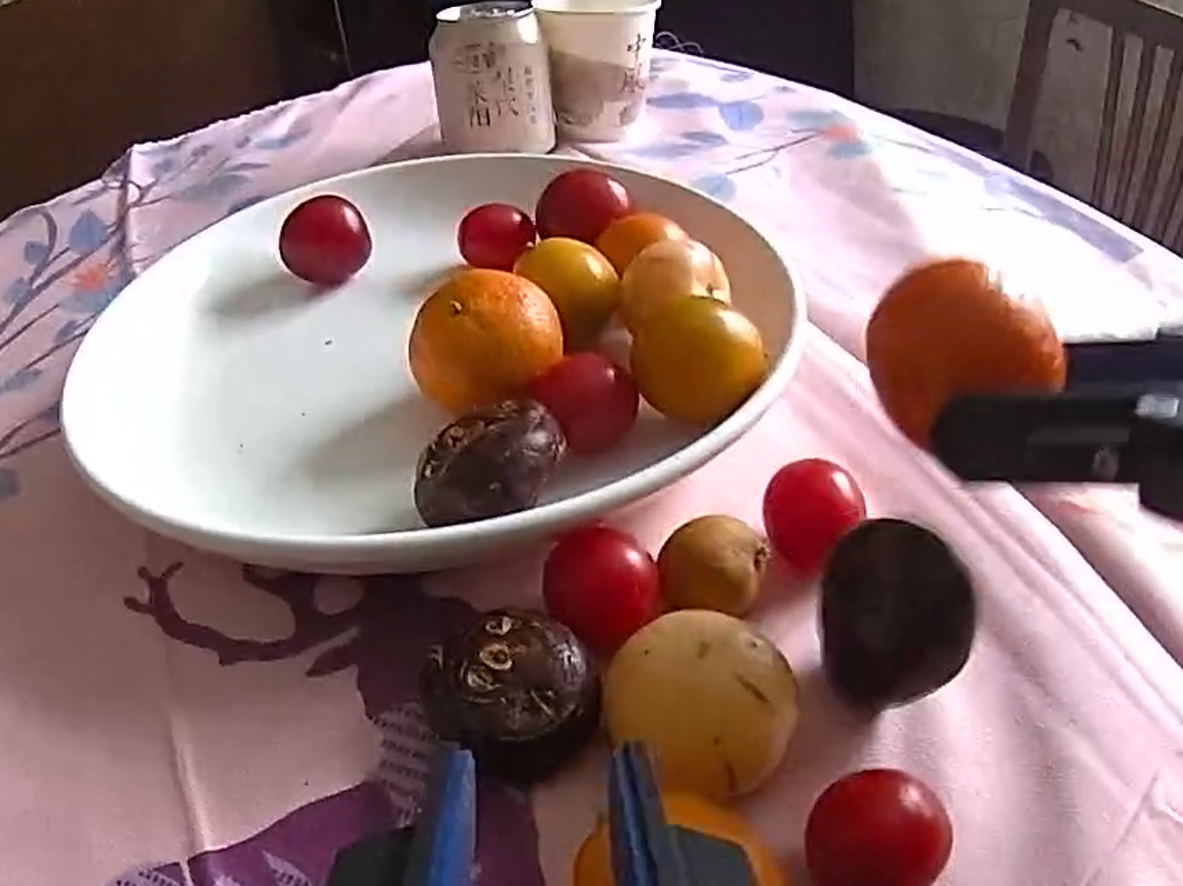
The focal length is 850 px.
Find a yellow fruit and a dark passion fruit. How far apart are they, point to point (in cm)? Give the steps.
Yellow fruit: at (699, 703), depth ≈ 16.9 cm
Dark passion fruit: at (510, 675), depth ≈ 18.6 cm
Offset across the image ≈ 3.9 cm
Depth offset = 18.6 − 16.9 = 1.7 cm
Total distance = √(offset across the image² + depth offset²) = √(3.9² + 1.7²) = 4.3 cm
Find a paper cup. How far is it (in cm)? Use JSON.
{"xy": [599, 64], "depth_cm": 41.6}
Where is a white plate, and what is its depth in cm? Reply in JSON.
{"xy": [106, 428], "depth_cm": 25.4}
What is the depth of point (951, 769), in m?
0.182
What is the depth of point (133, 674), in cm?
21.7
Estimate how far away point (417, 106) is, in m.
0.526
